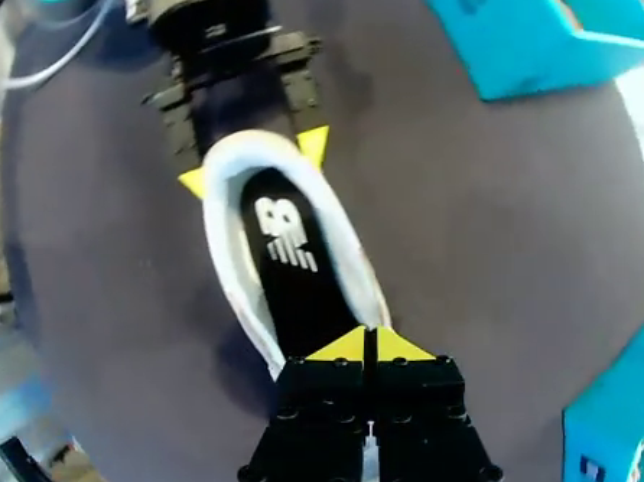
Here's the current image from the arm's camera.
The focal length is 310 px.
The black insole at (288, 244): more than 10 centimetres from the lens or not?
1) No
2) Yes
2

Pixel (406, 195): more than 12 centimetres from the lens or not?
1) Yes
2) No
1

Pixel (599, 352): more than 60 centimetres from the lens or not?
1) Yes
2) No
2

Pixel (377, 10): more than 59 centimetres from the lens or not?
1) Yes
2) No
2

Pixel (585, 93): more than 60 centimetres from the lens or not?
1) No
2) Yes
1

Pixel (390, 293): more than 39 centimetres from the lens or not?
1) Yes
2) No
2

